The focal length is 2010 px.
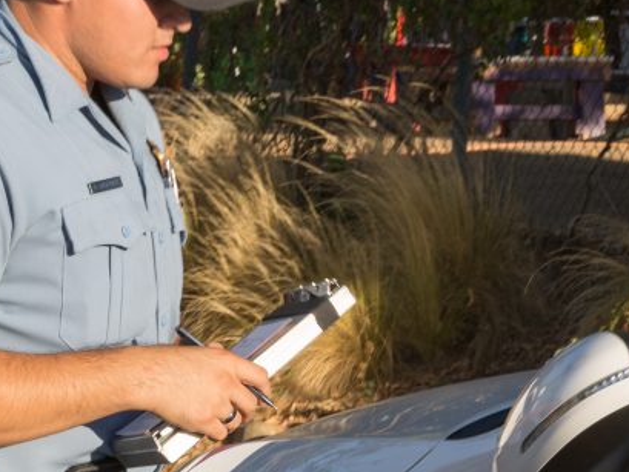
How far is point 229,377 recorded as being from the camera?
2.61 m

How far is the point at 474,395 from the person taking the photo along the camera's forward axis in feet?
11.4

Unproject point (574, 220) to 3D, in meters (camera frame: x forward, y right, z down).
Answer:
(8.42, 1.09, -0.06)

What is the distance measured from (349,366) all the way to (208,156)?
177 cm

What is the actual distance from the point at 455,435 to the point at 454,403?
374 mm

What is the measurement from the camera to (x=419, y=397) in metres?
3.67

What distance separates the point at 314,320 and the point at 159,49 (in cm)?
43

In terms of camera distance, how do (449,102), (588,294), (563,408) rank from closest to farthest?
(563,408) < (588,294) < (449,102)

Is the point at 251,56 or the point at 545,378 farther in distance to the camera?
the point at 251,56

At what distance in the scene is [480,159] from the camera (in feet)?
28.8

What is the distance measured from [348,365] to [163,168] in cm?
501

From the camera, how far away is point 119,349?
2.60m

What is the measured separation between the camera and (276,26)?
34.1 ft

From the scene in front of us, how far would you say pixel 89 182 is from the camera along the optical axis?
8.73 feet

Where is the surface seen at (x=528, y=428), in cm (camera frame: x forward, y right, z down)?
(251, 27, 24)

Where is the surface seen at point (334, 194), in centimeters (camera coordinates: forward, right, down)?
(914, 9, -19)

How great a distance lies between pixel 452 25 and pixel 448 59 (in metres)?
0.16

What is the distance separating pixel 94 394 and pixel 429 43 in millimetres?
7471

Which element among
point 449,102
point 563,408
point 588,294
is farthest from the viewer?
point 449,102

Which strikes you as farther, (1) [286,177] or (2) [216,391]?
(1) [286,177]

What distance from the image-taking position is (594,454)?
96.6 inches

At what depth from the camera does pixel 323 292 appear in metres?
2.84

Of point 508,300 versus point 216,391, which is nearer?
point 216,391
